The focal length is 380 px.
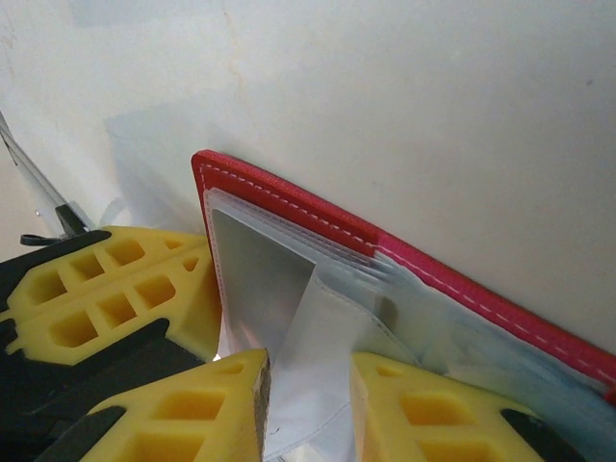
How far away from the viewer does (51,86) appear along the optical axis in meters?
0.209

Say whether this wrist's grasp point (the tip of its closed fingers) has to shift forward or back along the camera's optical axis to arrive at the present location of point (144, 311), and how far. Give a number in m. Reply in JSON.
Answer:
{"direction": "forward", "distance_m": 0.018}

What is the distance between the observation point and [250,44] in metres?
0.079

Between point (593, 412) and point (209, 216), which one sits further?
point (209, 216)

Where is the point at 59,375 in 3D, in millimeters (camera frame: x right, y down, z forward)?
(-63, 37, 96)

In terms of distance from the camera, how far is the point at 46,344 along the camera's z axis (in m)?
0.101

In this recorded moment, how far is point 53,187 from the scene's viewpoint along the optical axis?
1.214 ft

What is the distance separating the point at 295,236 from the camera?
88 millimetres

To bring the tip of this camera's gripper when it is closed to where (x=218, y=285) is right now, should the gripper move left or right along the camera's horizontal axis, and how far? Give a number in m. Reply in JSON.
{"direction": "left", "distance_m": 0.031}

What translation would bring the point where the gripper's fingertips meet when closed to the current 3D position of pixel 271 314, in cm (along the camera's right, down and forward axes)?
(-1.1, -0.9, 1.7)

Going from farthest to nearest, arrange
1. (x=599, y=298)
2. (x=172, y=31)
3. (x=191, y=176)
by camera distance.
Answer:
(x=191, y=176) → (x=172, y=31) → (x=599, y=298)

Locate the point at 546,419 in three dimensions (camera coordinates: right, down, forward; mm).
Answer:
(41, 32, 64)

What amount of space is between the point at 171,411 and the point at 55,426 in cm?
5.3

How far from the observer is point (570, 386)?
0.058m

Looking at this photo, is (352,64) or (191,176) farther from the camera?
(191,176)

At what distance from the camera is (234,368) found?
8.0cm

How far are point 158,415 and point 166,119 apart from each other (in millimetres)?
92

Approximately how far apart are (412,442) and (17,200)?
0.627 m

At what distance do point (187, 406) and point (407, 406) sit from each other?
42 mm

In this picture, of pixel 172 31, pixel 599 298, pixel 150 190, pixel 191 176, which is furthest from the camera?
pixel 150 190

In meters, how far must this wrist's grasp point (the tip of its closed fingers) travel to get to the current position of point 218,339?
0.047

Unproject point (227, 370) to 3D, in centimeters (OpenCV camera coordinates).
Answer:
(-1.6, 2.9, 7.9)

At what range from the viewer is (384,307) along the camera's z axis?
3.09 inches

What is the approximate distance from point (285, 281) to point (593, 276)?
0.065 m

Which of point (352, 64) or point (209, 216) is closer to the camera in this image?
point (352, 64)

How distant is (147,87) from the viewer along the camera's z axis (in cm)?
12.2
